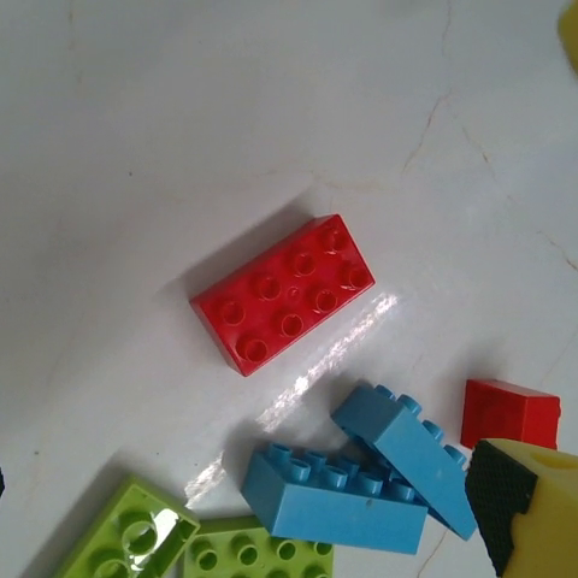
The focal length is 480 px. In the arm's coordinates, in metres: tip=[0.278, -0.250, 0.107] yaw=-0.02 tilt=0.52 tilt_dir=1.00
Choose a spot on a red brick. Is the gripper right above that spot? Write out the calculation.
Red brick: pixel (284, 293)
Going straight down, the gripper lands at: (161, 378)
Error right in the picture: about 0.042 m
Error up in the picture: about 0.032 m
Picture right, in the arm's axes = (cos(yaw), sin(yaw)) = (cos(-0.02), sin(-0.02)) = (1.000, -0.020)
Picture up, in the arm's axes = (-sin(yaw), cos(yaw)) = (0.020, 1.000)
Move = error right * picture right + error up * picture up = 0.042 * (1.000, -0.020) + 0.032 * (0.020, 1.000) = (0.043, 0.031) m
Target = tip + move = (0.278, -0.250) + (0.043, 0.031) = (0.321, -0.219) m
Length of the move = sqrt(0.043^2 + 0.031^2) = 0.053 m
Lined up (within 0.02 m)? 0.053 >= 0.02, so no
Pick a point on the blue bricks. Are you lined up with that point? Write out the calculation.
Blue bricks: pixel (336, 496)
Going straight down, the gripper lands at: (161, 378)
Error right in the picture: about 0.058 m
Error up in the picture: about -0.041 m
Picture right, in the arm's axes = (cos(yaw), sin(yaw)) = (cos(-0.02), sin(-0.02)) = (1.000, -0.020)
Picture up, in the arm's axes = (-sin(yaw), cos(yaw)) = (0.020, 1.000)
Move = error right * picture right + error up * picture up = 0.058 * (1.000, -0.020) + (-0.041) * (0.020, 1.000) = (0.057, -0.042) m
Target = tip + move = (0.278, -0.250) + (0.057, -0.042) = (0.335, -0.292) m
Length of the move = sqrt(0.057^2 + (-0.042)^2) = 0.071 m
Lined up (within 0.02 m)? 0.071 >= 0.02, so no
